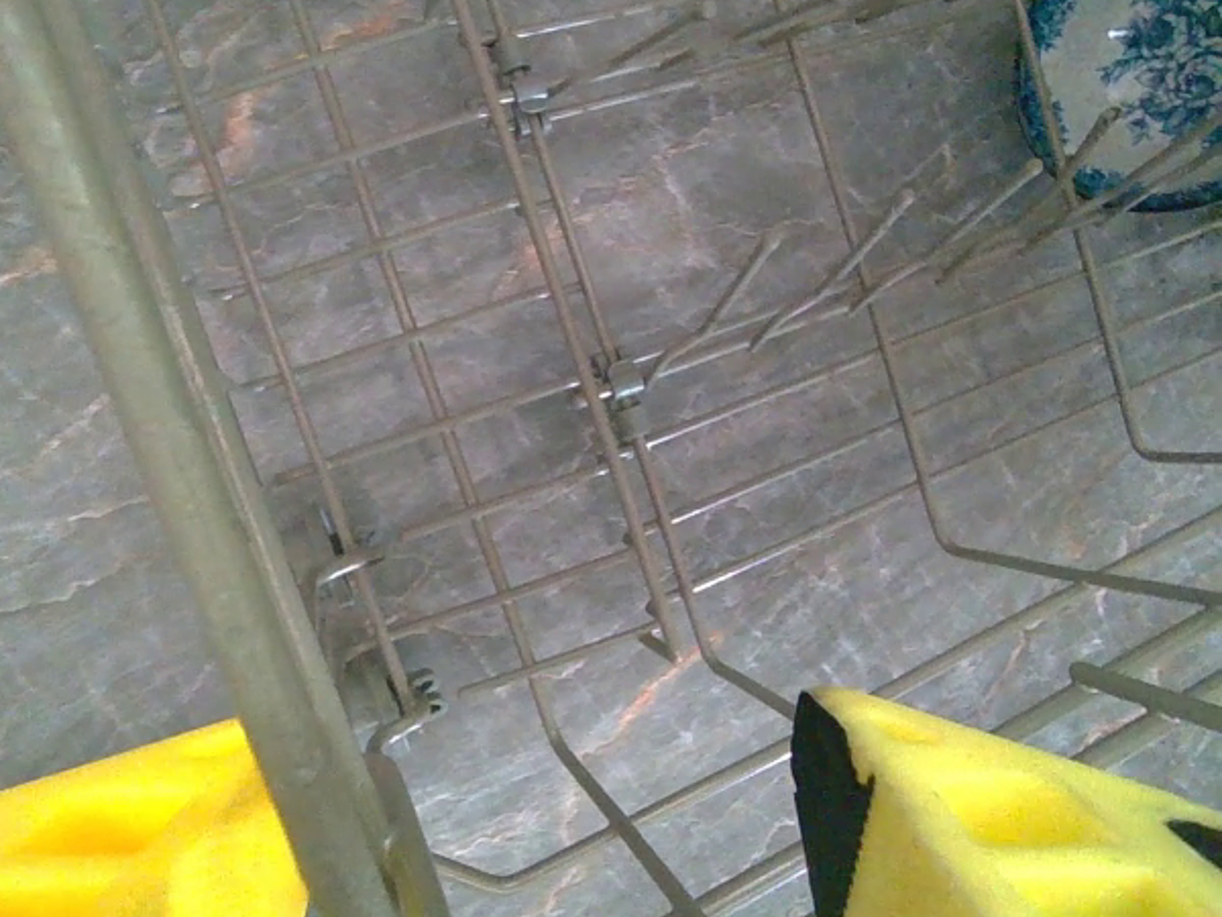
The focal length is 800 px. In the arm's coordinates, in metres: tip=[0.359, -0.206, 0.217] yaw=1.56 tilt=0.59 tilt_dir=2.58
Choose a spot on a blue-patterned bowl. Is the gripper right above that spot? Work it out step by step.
Blue-patterned bowl: pixel (1141, 58)
Going straight down, the gripper lands at: (390, 557)
Offset right in the image ≈ 0.286 m
Offset up in the image ≈ 0.190 m
Image right, in the arm's axes = (cos(yaw), sin(yaw)) = (cos(1.56), sin(1.56)) = (0.011, 1.000)
Image up, in the arm's axes = (-sin(yaw), cos(yaw)) = (-1.000, 0.011)
Move = offset right × image right + offset up × image up = 0.286 × (0.011, 1.000) + 0.190 × (-1.000, 0.011) = (-0.187, 0.288) m
Goal = tip + move = (0.359, -0.206) + (-0.187, 0.288) = (0.172, 0.082) m
Distance to move = √((-0.187)² + 0.288²) = 0.343 m
Lined up (within 0.02 m)? 0.343 ≥ 0.02, so no
